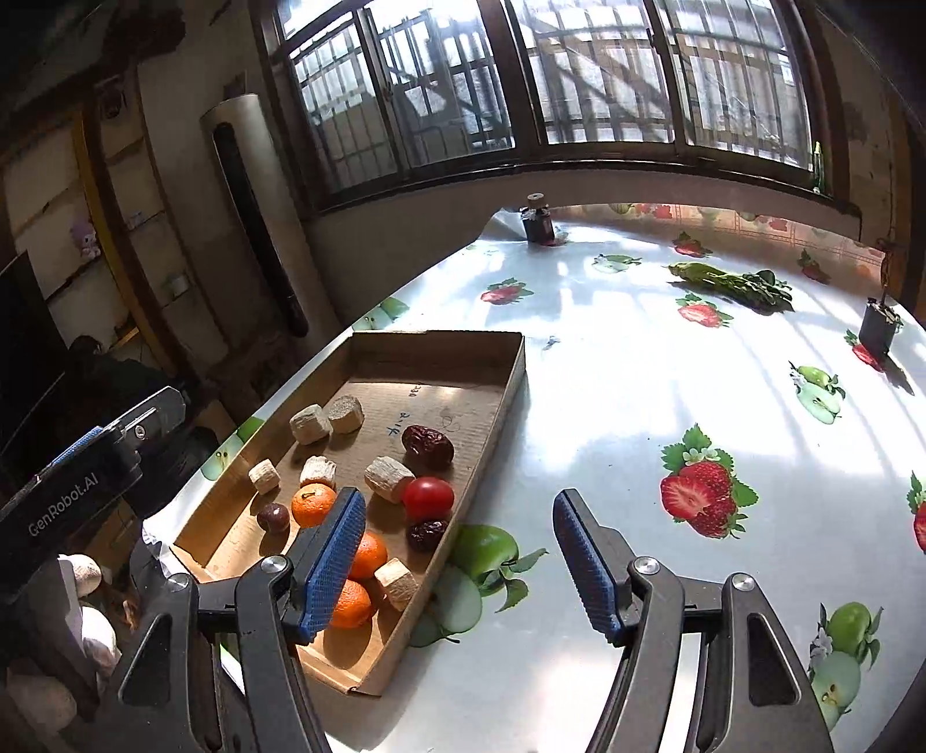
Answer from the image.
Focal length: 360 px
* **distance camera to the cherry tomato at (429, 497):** 21 cm
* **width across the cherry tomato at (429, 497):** 3 cm
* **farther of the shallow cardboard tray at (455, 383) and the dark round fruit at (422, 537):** The shallow cardboard tray
